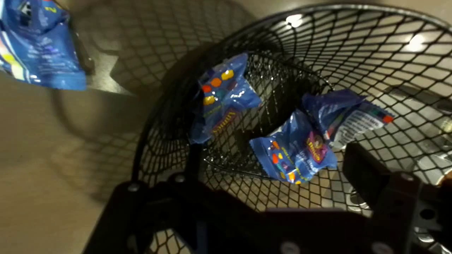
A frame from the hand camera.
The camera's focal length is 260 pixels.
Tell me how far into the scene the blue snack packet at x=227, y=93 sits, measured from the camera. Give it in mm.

191 mm

